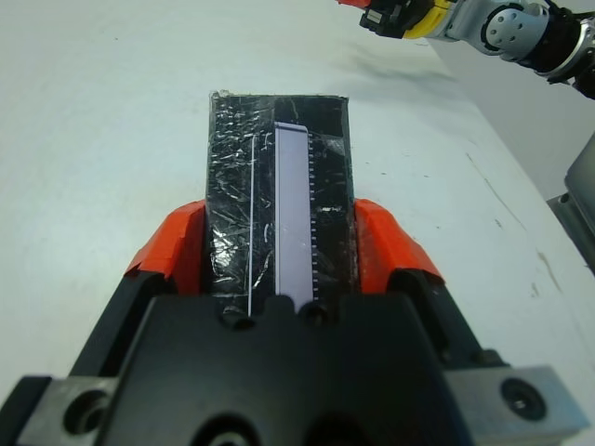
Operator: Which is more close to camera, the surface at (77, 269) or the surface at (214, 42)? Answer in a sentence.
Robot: The nearer one is the surface at (77, 269).
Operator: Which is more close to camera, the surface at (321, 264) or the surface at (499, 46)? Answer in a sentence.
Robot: The nearer one is the surface at (321, 264).
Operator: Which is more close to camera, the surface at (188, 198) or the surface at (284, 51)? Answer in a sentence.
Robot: The nearer one is the surface at (188, 198).
